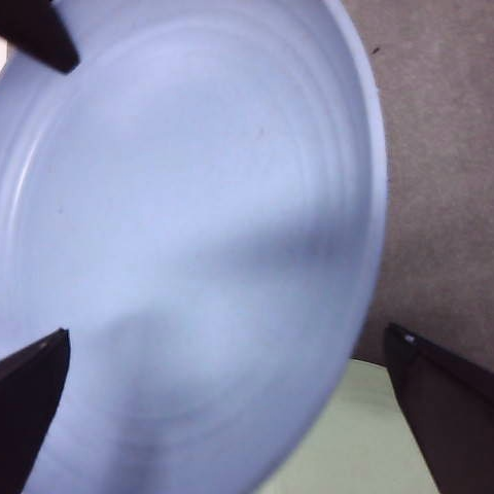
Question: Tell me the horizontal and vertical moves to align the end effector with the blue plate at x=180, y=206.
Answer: Left 2.0 cm, then up 2.0 cm

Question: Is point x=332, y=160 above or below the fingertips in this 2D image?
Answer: Above

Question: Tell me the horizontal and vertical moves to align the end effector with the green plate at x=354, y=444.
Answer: Right 8.4 cm, then down 15.9 cm

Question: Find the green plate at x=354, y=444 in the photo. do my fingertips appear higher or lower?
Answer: Higher

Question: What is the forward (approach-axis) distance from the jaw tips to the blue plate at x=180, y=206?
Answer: 7.3 cm

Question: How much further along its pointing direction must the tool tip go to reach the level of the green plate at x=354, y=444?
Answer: 13.1 cm

